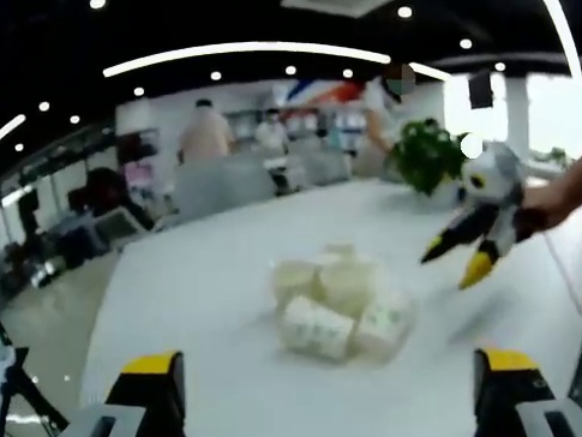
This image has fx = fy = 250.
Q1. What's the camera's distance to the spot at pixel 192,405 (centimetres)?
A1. ~24.2 cm

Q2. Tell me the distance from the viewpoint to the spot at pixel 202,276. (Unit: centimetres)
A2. ~57.9 cm

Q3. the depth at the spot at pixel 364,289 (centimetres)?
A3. ~32.1 cm

